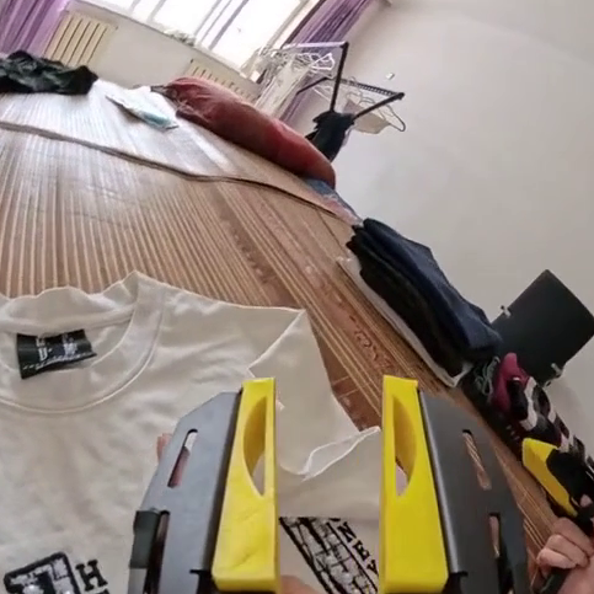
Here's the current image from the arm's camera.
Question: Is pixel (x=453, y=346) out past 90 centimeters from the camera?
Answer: No.

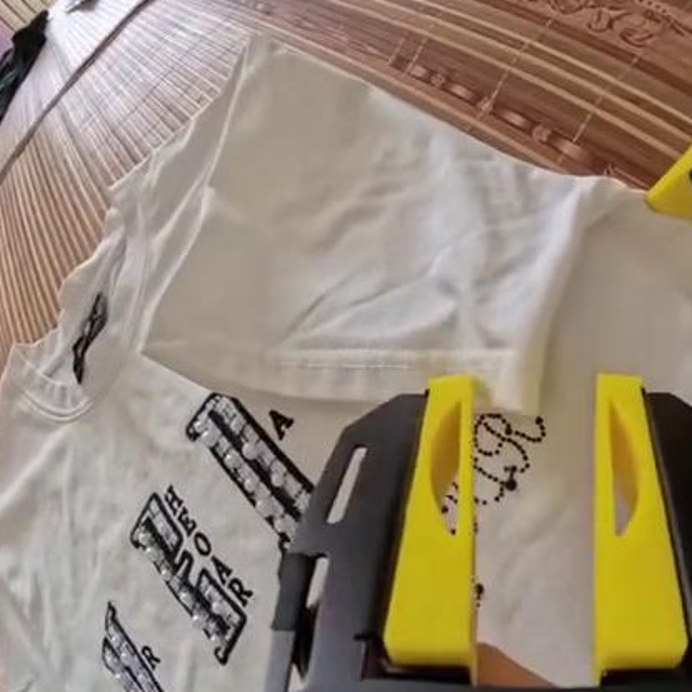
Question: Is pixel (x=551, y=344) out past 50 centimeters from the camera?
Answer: No.

